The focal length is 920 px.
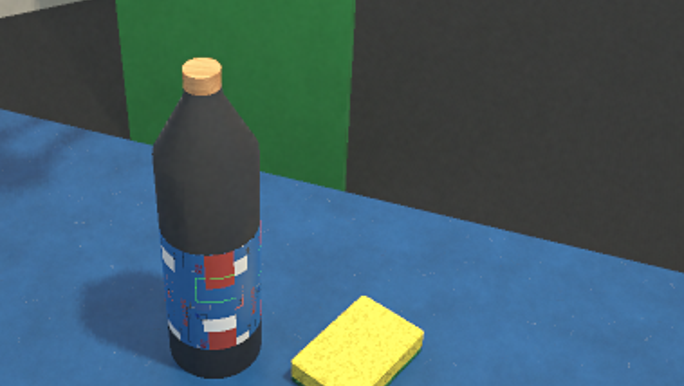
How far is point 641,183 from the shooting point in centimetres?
250.3

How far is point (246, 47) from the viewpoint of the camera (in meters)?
2.179

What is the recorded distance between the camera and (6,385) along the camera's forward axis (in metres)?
0.845

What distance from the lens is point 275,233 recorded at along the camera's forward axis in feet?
3.349

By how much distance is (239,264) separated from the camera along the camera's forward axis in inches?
30.97

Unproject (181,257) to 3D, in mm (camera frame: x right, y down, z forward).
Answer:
(-135, 54, 773)

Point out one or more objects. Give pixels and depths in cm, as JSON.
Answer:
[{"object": "bottle", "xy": [210, 228], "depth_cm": 74.8}, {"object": "sponge", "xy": [356, 358], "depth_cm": 85.9}]

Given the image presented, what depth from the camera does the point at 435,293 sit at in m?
0.966

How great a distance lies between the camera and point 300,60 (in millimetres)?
2155

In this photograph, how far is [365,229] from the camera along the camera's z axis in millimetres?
1033
